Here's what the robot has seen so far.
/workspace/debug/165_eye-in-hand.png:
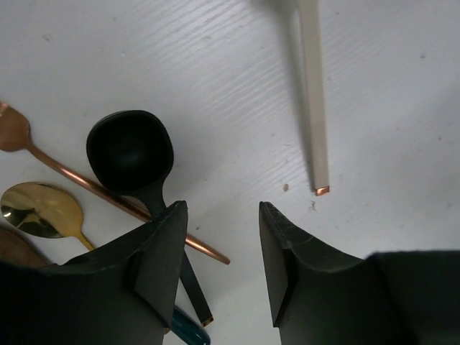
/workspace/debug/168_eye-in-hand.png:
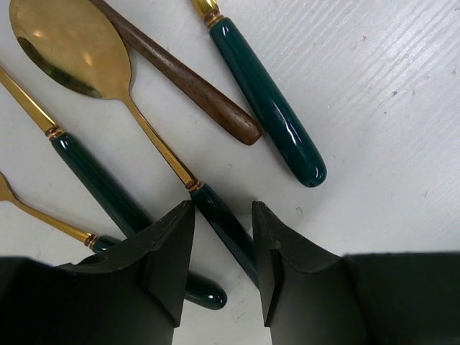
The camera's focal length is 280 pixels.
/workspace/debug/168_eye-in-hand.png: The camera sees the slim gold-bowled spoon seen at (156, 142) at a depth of 13 cm.
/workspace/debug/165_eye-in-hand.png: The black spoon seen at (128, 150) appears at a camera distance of 16 cm.
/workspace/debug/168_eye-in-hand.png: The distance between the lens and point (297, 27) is 12 cm.
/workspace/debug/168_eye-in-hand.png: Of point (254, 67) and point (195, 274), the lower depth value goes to point (254, 67).
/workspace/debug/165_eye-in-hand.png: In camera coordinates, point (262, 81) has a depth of 18 cm.
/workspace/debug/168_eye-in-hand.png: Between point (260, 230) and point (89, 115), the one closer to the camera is point (260, 230).
